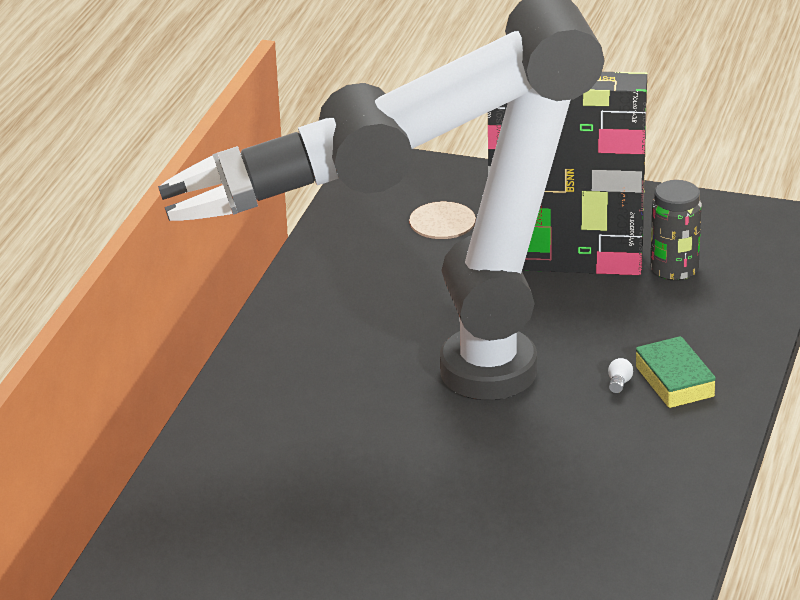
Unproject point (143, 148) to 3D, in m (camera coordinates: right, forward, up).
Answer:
(-0.492, 4.814, 0.290)

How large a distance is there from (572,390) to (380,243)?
419mm

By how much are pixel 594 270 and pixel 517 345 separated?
23.8cm

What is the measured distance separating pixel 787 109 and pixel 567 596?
228.4 centimetres

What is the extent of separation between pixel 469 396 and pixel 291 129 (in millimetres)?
1868

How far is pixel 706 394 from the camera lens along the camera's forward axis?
3052 millimetres

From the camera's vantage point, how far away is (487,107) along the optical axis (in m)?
2.870

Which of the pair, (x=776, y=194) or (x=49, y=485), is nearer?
(x=49, y=485)

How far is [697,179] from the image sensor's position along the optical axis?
4.658 meters

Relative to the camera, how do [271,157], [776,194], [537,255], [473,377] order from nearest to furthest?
[271,157]
[473,377]
[537,255]
[776,194]

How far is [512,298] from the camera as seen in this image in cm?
300.0

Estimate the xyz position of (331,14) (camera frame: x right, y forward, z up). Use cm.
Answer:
(-14.3, 525.0, 59.7)

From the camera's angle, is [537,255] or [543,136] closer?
[543,136]

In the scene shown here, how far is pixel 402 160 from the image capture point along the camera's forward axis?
9.403ft

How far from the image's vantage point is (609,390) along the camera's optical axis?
307.8 centimetres

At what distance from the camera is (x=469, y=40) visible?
202.23 inches

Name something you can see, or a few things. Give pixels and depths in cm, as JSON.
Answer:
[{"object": "bulb", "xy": [619, 374], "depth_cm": 306.5}, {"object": "jar", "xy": [675, 230], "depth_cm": 322.5}]

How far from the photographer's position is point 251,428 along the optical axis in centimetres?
303.6
